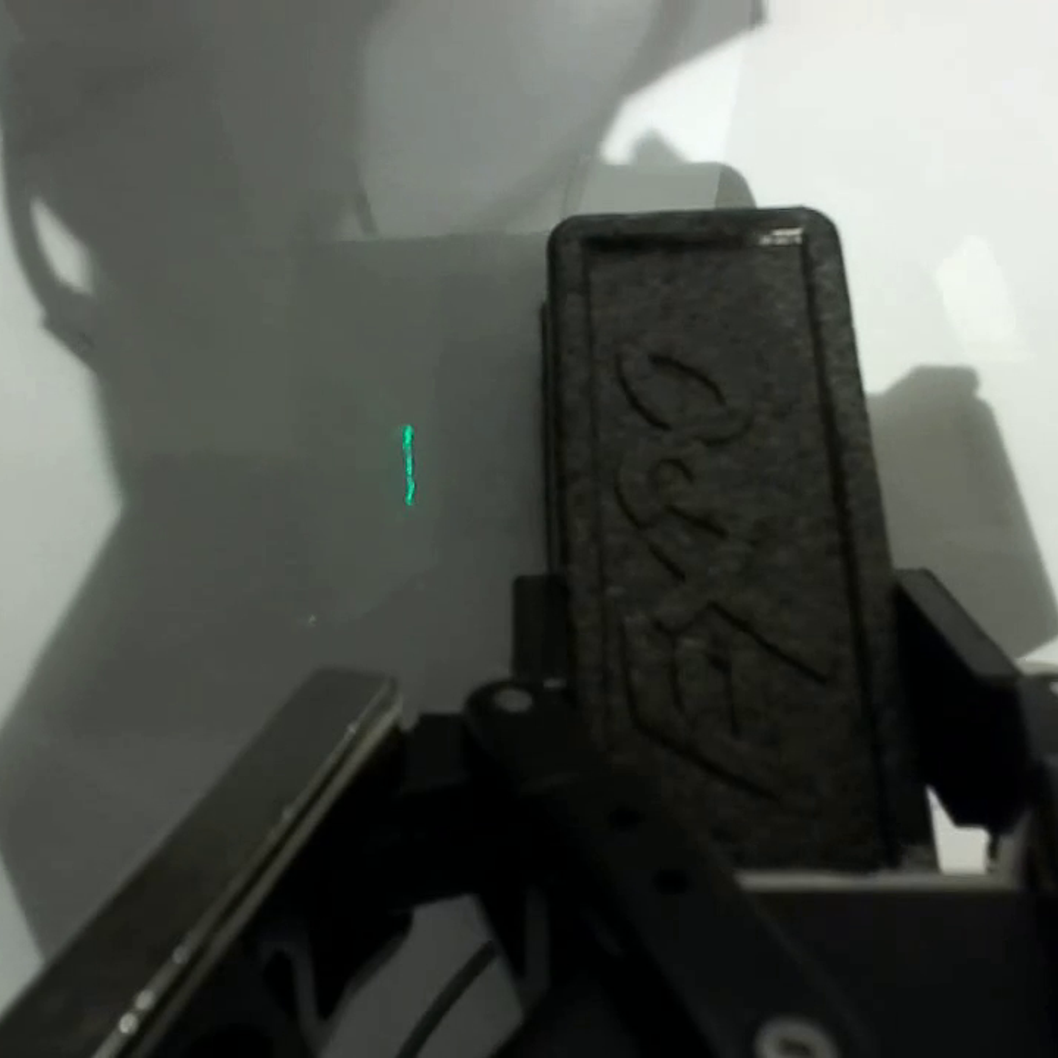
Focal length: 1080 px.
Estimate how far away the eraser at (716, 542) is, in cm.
15.4
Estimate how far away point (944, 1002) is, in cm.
8.2
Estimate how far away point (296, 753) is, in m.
0.110
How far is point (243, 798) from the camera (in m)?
0.103
